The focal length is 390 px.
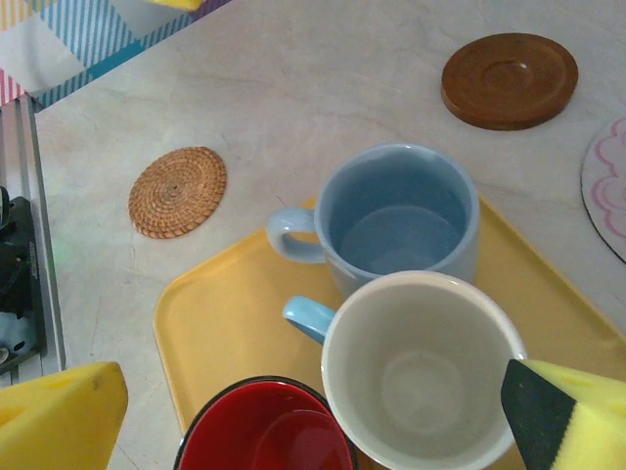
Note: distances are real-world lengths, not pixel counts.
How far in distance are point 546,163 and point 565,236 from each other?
6.5 centimetres

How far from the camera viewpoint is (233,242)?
0.340 m

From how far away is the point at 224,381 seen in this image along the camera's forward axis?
11.04 inches

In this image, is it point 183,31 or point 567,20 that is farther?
point 183,31

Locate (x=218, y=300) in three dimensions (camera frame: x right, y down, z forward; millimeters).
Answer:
(-73, 52, 313)

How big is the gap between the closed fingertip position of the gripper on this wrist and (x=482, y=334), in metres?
0.114

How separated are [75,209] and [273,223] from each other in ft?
0.928

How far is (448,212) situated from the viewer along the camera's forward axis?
0.875 feet

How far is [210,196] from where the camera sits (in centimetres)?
36.5

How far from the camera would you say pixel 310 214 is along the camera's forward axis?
23.8 centimetres

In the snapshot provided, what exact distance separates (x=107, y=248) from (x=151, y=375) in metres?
0.143

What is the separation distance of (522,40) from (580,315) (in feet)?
0.836

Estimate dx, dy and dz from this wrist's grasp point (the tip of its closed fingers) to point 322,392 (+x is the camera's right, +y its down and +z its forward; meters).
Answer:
(0.008, 0.071, 0.168)

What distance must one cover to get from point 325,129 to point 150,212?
190 millimetres

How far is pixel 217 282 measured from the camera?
1.052ft

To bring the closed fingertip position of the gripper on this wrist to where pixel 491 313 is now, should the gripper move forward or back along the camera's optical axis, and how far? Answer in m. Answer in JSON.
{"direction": "forward", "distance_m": 0.069}

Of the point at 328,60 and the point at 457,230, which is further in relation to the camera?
the point at 328,60

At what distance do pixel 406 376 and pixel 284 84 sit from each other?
0.322 metres

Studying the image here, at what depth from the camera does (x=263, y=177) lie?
36.6cm

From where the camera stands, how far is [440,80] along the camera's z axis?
0.365 m

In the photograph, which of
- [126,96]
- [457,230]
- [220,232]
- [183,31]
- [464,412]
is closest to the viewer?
[464,412]

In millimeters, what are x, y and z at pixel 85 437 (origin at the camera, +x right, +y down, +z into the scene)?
(-46, 42, 79)

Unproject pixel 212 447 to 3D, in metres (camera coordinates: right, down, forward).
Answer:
(-0.050, 0.111, 0.200)

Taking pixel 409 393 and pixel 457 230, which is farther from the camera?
pixel 457 230

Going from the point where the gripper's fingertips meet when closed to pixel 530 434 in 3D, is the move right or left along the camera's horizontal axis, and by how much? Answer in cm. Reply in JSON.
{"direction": "right", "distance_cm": 4.7}

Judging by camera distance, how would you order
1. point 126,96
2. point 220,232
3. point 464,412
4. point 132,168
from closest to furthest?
point 464,412 < point 220,232 < point 132,168 < point 126,96

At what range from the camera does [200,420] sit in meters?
0.188
